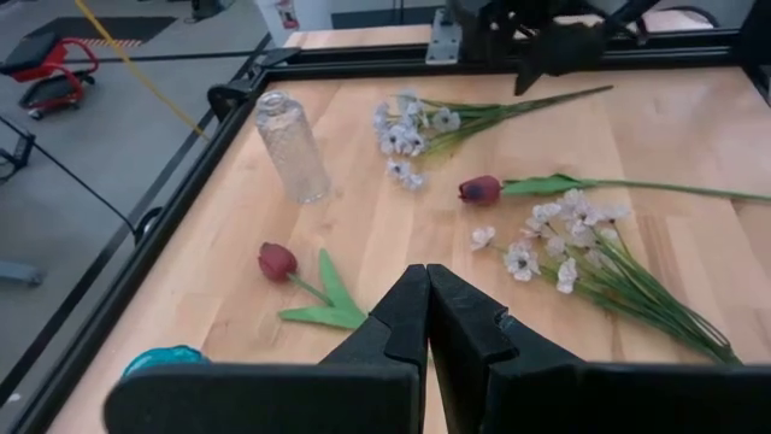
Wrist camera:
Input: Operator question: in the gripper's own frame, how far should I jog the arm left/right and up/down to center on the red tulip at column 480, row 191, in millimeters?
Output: 88 millimeters to the right; 59 millimeters down
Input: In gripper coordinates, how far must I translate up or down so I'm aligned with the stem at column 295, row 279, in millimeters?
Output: 142 millimeters down
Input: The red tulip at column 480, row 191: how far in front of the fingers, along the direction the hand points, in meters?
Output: 0.314 meters
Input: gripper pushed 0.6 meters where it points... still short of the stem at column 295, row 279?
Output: no
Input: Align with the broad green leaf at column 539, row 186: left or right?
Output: right
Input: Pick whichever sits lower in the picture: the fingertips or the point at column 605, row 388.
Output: the point at column 605, row 388
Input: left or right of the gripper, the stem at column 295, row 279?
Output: left
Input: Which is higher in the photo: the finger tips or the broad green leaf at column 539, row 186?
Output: the broad green leaf at column 539, row 186
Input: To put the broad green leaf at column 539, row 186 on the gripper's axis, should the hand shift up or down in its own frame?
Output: down
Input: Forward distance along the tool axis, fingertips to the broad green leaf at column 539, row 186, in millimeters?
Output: 320 millimeters
